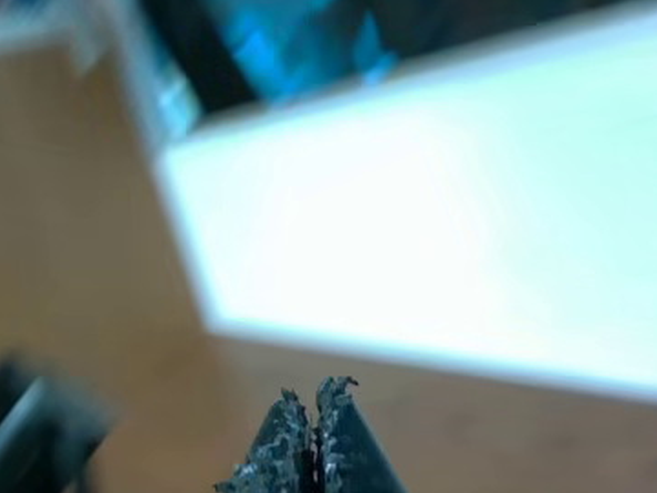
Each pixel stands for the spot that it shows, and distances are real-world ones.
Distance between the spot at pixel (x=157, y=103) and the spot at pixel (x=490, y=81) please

approximately 63.6 cm

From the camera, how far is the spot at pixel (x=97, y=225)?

approximately 97.7 cm

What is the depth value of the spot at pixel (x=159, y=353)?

approximately 106.1 cm

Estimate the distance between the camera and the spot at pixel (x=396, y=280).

approximately 80.1 cm

